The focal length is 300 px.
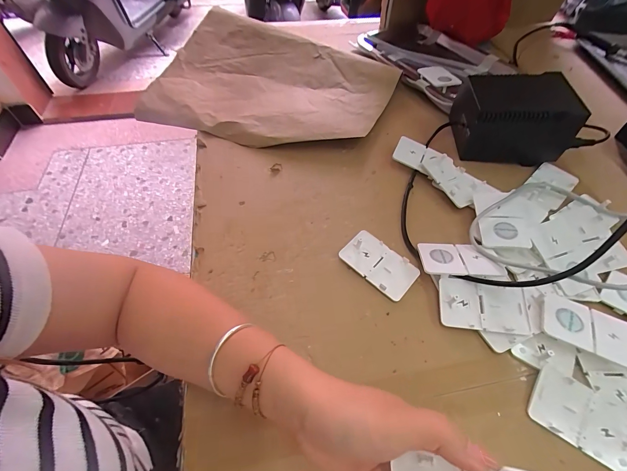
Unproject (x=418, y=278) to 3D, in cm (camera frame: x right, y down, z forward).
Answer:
(12.1, 4.9, 34.1)

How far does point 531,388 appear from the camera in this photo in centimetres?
28.0

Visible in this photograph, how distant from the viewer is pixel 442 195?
1.381 ft

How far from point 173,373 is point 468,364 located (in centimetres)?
27.6

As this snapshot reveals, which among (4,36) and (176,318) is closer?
(176,318)

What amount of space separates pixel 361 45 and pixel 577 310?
0.637 m

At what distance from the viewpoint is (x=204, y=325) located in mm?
251

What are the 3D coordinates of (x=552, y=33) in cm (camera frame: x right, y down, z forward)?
(60.5, -51.2, 75.0)

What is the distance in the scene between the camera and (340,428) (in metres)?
0.181

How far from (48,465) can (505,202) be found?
0.481 metres

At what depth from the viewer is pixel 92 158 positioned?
1591 millimetres

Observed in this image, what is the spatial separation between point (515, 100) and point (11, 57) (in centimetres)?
236.5

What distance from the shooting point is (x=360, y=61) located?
57.1 centimetres

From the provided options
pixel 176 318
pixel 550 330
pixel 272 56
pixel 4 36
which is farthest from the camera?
pixel 4 36

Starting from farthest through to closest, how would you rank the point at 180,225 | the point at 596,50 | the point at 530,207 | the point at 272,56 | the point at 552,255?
the point at 180,225 → the point at 596,50 → the point at 272,56 → the point at 530,207 → the point at 552,255

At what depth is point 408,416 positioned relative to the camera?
0.173 meters

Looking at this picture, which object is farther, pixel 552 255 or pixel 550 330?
pixel 552 255

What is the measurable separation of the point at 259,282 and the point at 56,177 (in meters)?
1.803

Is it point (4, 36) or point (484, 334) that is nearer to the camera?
point (484, 334)

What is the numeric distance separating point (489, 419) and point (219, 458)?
9.41 inches

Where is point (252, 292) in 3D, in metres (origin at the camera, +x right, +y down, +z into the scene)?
(-0.068, 0.063, 0.328)

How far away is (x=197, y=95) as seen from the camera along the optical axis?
0.544 metres

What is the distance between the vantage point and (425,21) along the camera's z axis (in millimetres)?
668
